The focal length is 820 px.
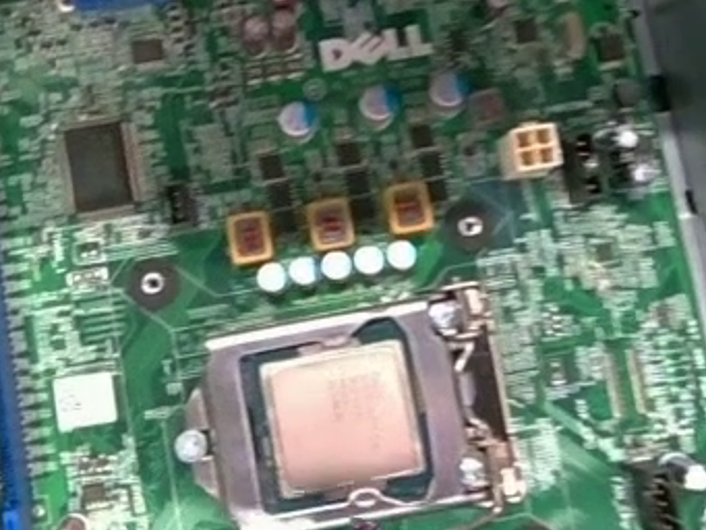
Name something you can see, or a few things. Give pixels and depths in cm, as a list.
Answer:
- cpu [340,421]: 18.2 cm

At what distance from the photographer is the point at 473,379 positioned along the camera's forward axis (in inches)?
7.50

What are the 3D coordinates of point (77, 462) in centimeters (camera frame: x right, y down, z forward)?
(-6.3, 4.5, 18.3)

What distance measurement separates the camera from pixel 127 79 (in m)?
0.190

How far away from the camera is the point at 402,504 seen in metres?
0.186

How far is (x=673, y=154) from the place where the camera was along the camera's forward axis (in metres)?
0.209

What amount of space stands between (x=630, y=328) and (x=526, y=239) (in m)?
0.032

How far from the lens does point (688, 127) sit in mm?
205

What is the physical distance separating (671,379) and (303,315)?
0.087 meters

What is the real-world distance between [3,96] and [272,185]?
0.068m

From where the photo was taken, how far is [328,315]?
18.7 centimetres

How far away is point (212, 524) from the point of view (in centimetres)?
18.5

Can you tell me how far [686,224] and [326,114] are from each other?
9.2cm

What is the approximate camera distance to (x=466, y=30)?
7.80 inches

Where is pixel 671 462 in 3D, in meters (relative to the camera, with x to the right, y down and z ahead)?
(0.071, 0.044, 0.191)
